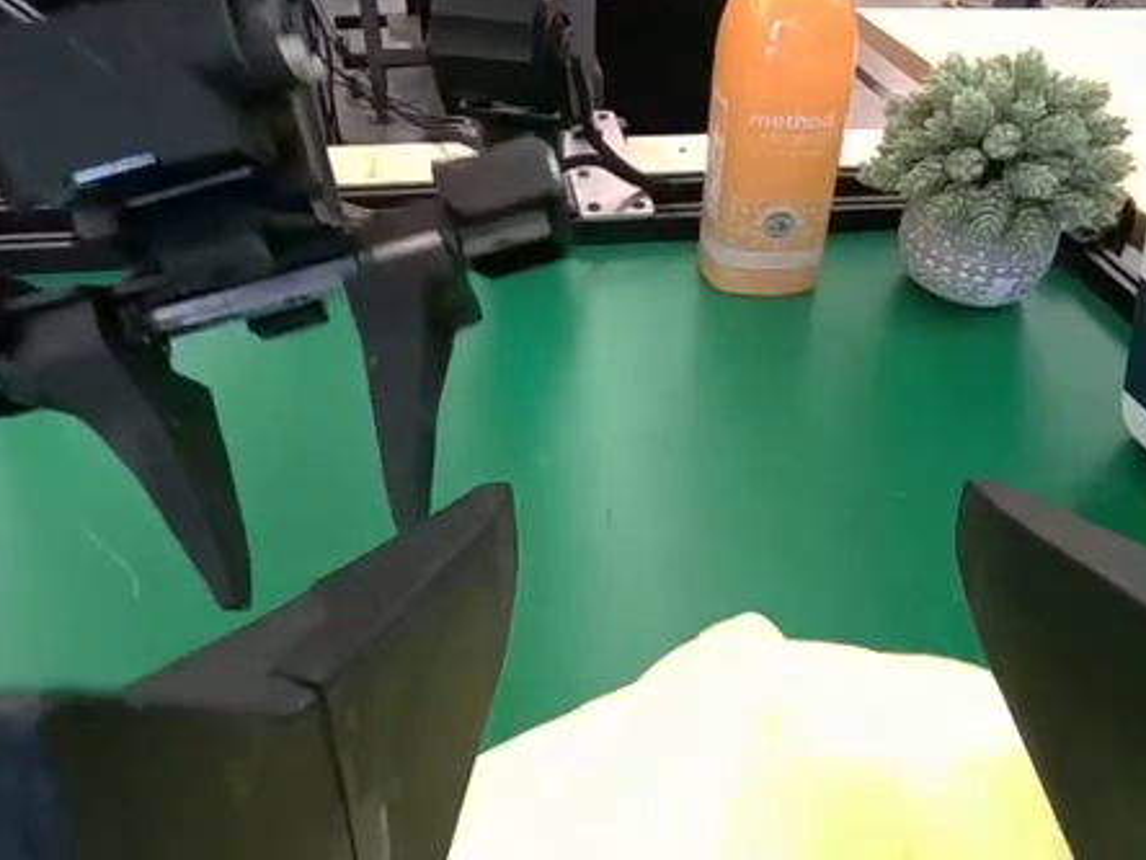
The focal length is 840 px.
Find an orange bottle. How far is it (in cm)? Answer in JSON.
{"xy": [788, 42], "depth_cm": 43.5}
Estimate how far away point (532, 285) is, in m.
0.523
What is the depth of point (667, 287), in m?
0.528
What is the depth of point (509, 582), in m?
0.101
